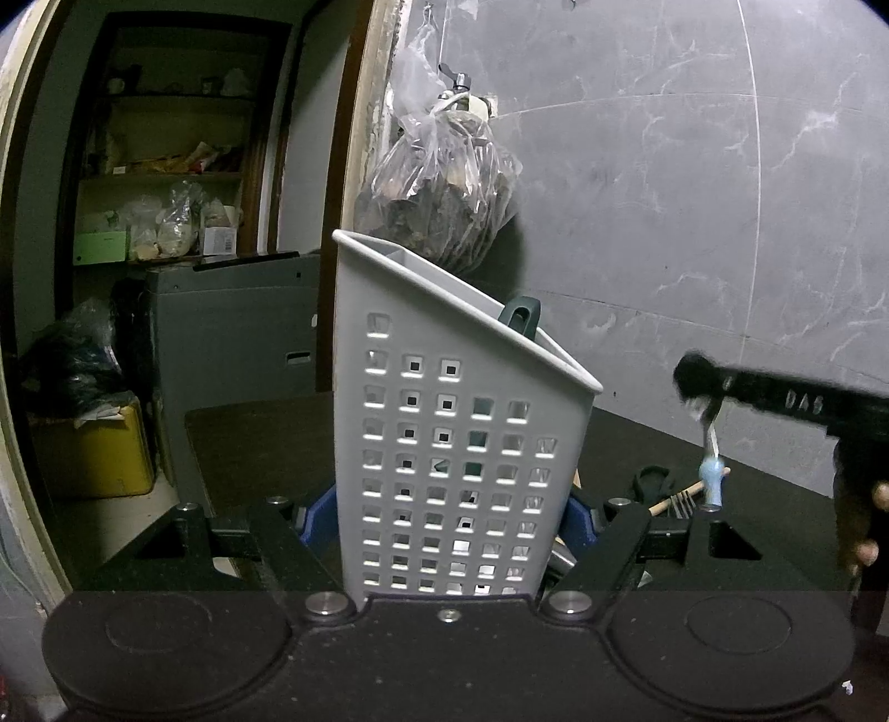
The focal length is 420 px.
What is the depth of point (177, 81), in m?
1.15
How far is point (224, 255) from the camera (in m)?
1.52
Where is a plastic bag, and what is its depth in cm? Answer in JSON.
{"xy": [439, 191], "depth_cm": 45.7}
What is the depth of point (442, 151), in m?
0.46
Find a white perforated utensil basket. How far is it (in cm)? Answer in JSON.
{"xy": [461, 420], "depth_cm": 10.2}
